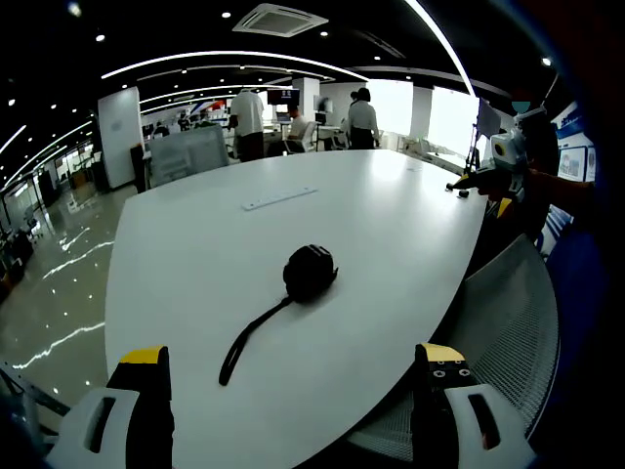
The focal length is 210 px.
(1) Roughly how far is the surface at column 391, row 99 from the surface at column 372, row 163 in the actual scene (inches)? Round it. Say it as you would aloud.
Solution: One hundred eighty-six inches.
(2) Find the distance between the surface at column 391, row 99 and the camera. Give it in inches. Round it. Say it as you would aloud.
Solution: One hundred fifty-seven inches.
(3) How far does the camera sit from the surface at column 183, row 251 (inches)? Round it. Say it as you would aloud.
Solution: Seventeen inches.
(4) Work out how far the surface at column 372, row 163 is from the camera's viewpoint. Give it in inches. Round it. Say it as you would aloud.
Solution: Forty-six inches.
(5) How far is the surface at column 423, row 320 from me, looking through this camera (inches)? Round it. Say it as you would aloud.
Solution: Twelve inches.
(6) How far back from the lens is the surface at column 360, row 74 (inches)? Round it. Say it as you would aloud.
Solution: One hundred sixty-four inches.
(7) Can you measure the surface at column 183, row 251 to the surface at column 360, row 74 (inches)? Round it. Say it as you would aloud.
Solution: Two hundred fifty-two inches.
